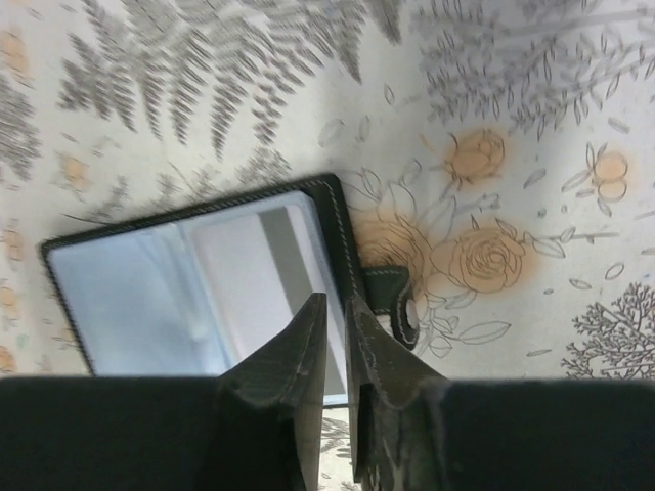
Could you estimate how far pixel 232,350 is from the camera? 21.0 cm
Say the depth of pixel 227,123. 18.4 cm
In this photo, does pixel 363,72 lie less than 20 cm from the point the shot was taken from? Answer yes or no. Yes
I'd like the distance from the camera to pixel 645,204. 14.9 cm
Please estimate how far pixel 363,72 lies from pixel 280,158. 4.7 cm
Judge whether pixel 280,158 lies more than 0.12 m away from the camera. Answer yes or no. Yes
